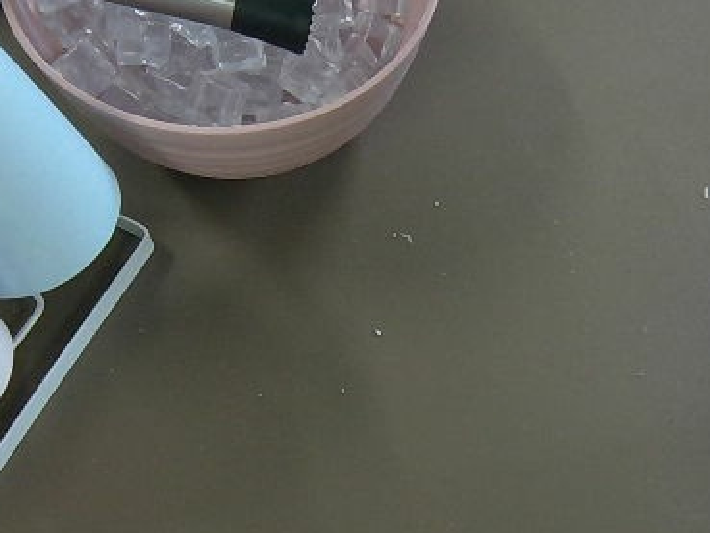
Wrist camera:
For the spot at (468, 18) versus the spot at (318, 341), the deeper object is the spot at (468, 18).
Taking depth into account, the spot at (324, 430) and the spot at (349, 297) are 69 millimetres apart.
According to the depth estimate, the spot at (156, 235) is 457 millimetres from the camera.
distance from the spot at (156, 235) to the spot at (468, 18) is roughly 218 millimetres
